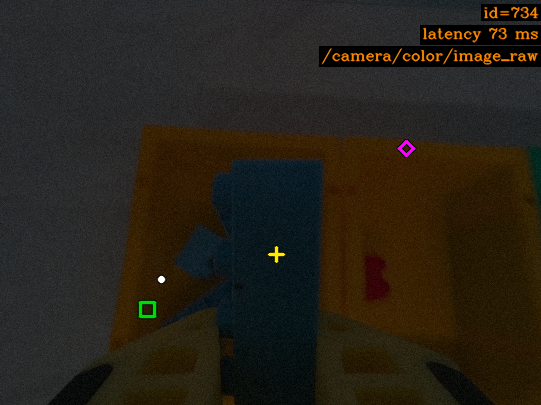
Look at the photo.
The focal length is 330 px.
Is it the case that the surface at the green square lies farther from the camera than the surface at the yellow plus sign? yep
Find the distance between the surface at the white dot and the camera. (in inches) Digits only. 8.6
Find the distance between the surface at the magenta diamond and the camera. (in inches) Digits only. 8.0
